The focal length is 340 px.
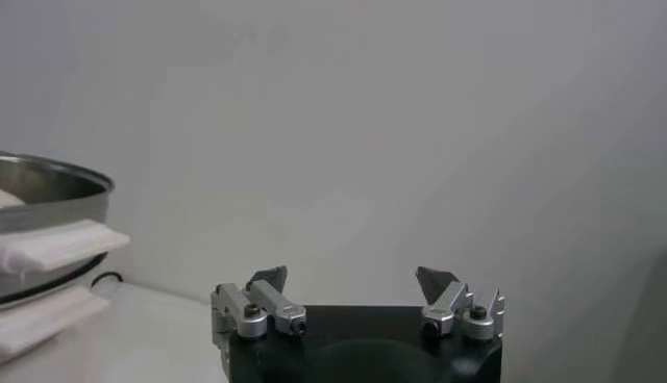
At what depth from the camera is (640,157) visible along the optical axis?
51.4 cm

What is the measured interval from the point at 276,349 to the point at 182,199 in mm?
515

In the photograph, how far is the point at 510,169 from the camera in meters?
0.531

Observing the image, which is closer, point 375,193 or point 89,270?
point 89,270

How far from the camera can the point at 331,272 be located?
578 millimetres

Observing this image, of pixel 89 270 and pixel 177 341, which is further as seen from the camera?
pixel 177 341

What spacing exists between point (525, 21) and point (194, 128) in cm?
54.4

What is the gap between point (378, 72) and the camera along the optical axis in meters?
0.530

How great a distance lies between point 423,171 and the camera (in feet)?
1.780

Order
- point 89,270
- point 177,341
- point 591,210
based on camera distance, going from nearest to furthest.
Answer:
point 89,270
point 177,341
point 591,210

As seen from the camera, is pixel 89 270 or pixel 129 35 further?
pixel 129 35

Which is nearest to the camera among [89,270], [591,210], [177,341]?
[89,270]

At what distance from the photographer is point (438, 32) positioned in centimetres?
51.5

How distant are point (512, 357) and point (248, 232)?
1.622 ft

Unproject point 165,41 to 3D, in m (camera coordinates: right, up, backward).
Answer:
(-0.286, 0.252, -0.562)

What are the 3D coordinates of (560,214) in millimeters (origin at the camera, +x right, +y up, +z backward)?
(352, -35, -534)

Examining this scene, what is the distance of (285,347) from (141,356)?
409mm

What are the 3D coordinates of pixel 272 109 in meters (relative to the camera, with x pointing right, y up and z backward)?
(-0.105, 0.135, -0.554)

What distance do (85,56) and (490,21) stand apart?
668 mm

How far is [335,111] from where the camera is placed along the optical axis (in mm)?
544

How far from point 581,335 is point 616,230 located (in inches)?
7.17

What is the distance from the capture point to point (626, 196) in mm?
523

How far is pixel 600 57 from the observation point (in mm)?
499
